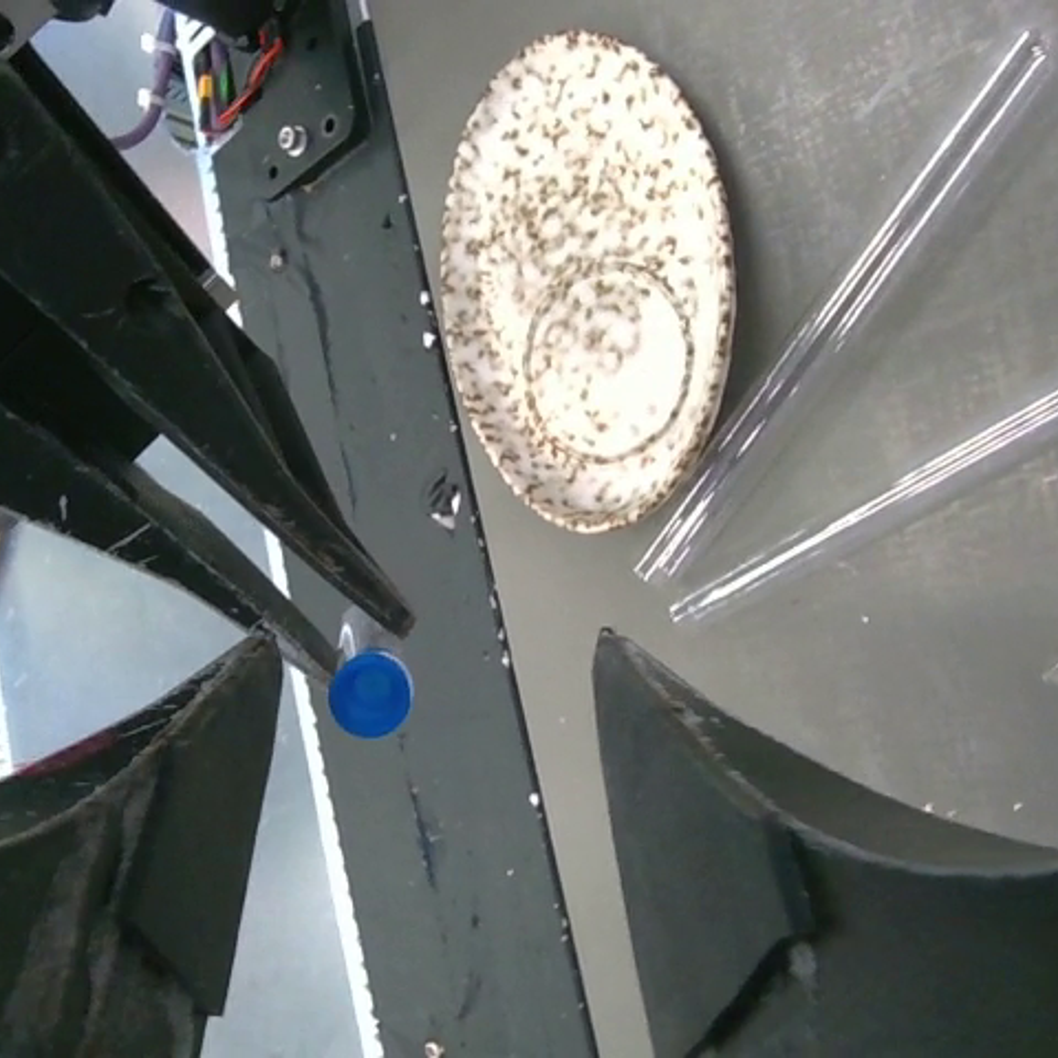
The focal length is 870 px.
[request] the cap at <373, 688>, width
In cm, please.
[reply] 1.4
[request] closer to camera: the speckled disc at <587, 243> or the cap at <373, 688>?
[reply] cap
